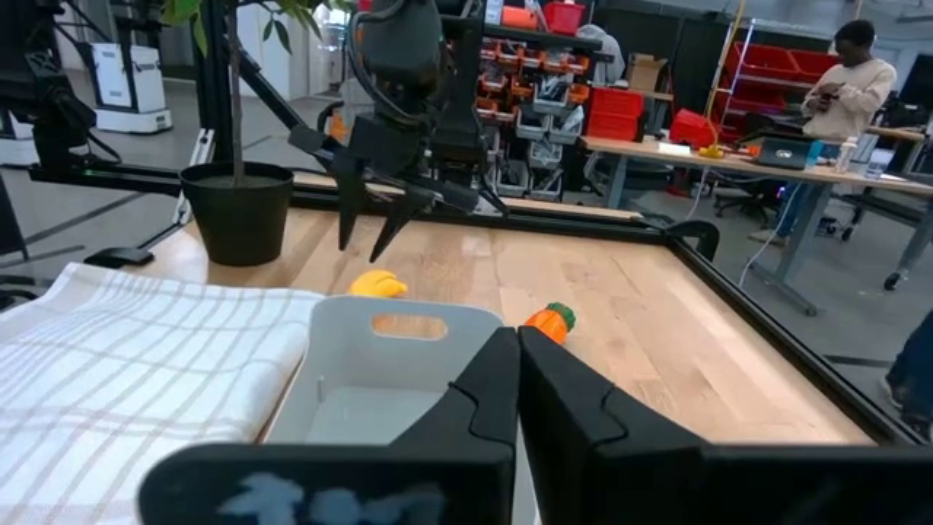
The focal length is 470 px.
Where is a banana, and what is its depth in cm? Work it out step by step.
Position in the image: (376, 283)
Edge pixels: (353, 283), (403, 283)
Size in the image = 403 - 353 = 50 px
True size: about 4.8 cm
Distance = focal length * true size / size in the image = 470 * 4.8 / 50 = 45.1 cm
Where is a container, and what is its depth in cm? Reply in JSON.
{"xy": [564, 24], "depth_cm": 201.4}
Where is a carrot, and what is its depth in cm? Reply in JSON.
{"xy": [556, 320], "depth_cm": 44.3}
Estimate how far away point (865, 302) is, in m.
2.55
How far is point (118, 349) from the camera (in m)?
0.35
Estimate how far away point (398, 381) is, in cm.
37.1
